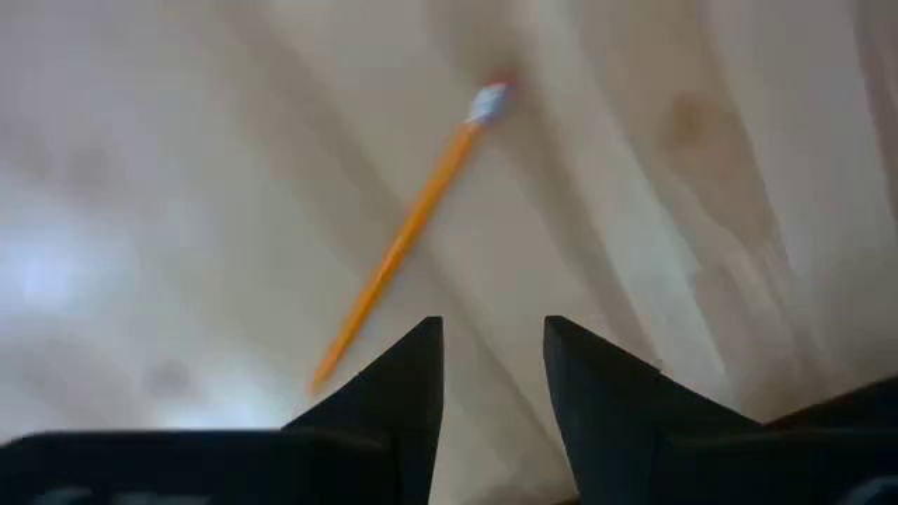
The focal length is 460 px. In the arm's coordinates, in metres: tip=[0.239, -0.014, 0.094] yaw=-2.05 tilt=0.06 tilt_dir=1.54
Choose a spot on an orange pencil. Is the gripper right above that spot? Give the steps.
Orange pencil: pixel (409, 233)
Where the gripper would land: (489, 218)
Error right in the picture ≈ -0.036 m
Error up in the picture ≈ -0.007 m
Picture right, in the arm's axes = (cos(yaw), sin(yaw)) = (cos(-2.05), sin(-2.05)) = (-0.461, -0.887)
Picture up, in the arm's axes = (-sin(yaw), cos(yaw)) = (0.887, -0.461)
Move = error right * picture right + error up * picture up = -0.036 * (-0.461, -0.887) + (-0.007) * (0.887, -0.461) = (0.010, 0.035) m
Target = tip + move = (0.239, -0.014) + (0.010, 0.035) = (0.249, 0.021) m
Length of the move = sqrt(0.010^2 + 0.035^2) = 0.036 m
Lined up (within 0.02 m)? 0.036 >= 0.02, so no
